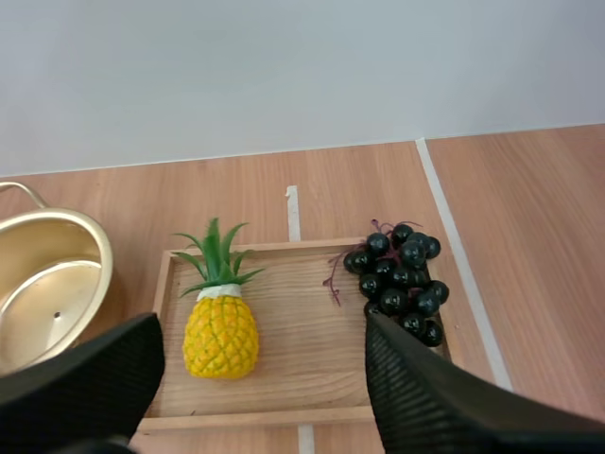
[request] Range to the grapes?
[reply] 29.7 centimeters
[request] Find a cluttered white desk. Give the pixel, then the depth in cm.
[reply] Not in view
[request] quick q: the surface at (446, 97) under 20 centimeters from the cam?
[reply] No
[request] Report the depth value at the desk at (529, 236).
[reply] 37.2 centimeters
